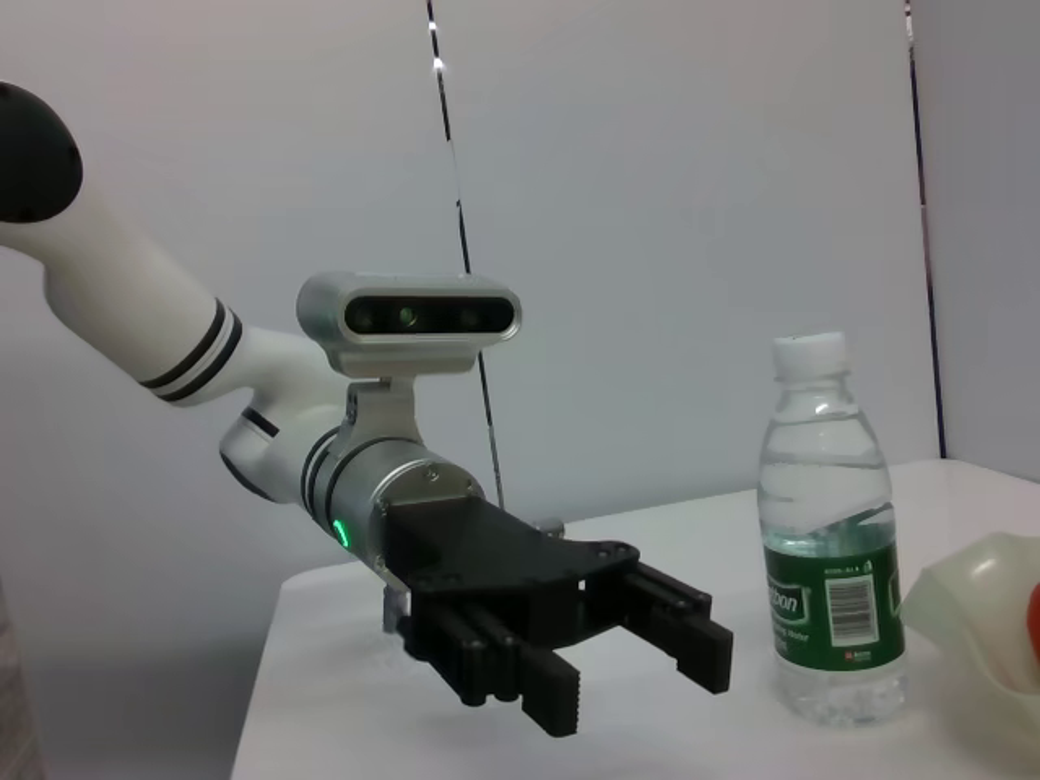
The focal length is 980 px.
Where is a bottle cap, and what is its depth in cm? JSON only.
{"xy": [803, 358], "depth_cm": 44.0}
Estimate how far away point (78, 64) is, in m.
0.767
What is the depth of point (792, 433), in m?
0.448
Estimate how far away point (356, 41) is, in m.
0.795
